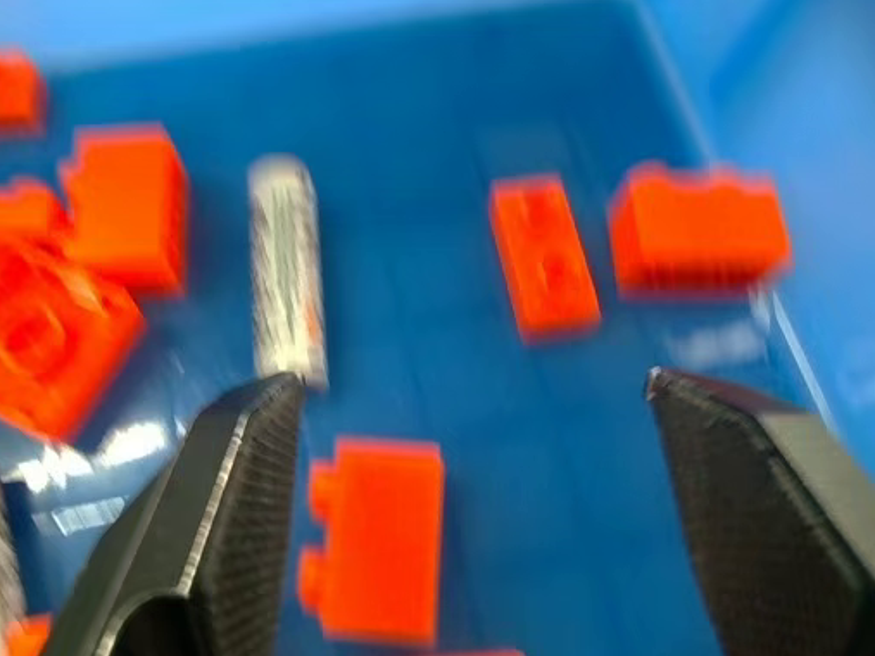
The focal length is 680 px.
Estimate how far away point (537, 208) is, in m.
0.158
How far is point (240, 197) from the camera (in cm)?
16.9
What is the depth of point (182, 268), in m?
0.160
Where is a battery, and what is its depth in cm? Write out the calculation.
Location: (280, 185)
Opposite edges: (252, 274), (319, 271)
Span in pixels = sqrt((319 - 252)^2 + (274 - 271)^2) = 67 px
Real span: about 1.5 cm
Distance from the camera = focal length * real span / span in pixels = 680 * 1.5 / 67 = 15.2 cm
